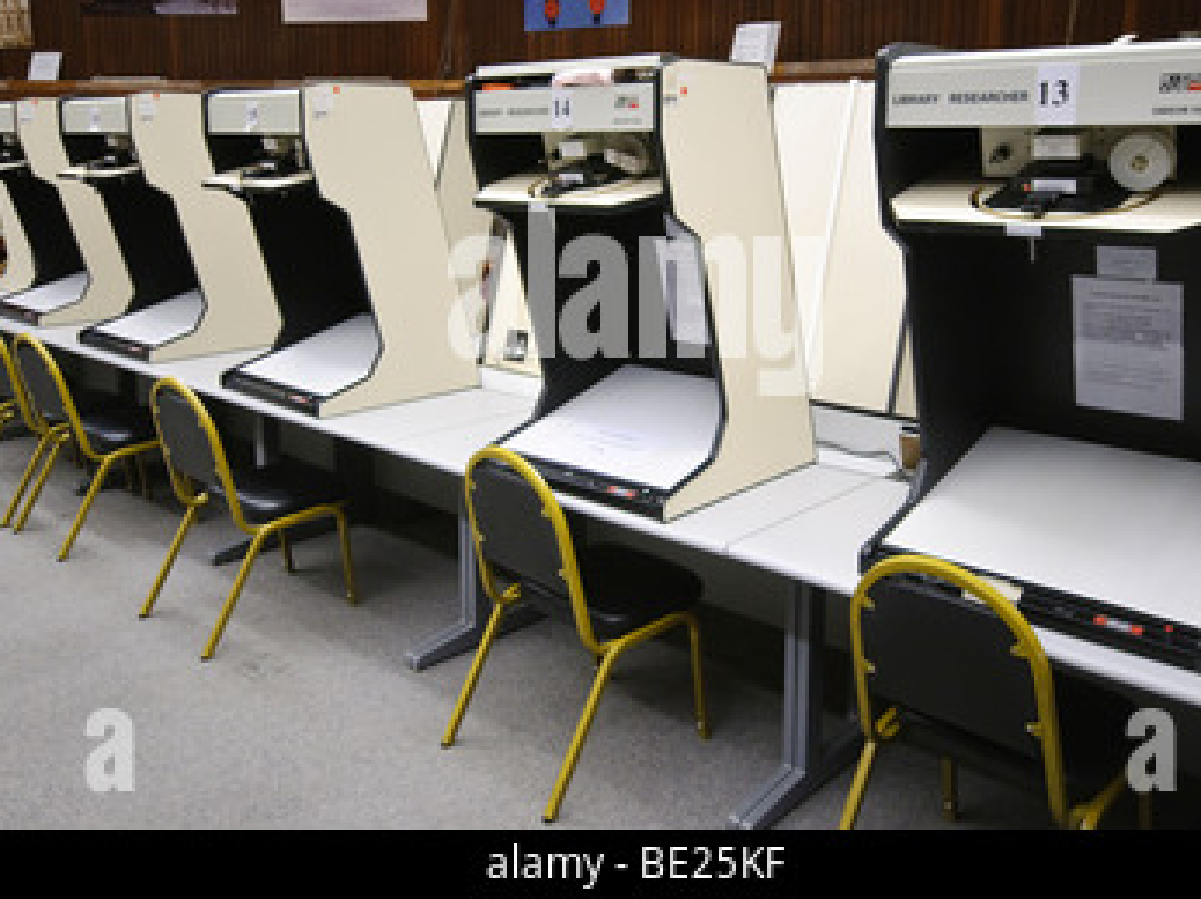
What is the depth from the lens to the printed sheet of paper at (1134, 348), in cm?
200.0
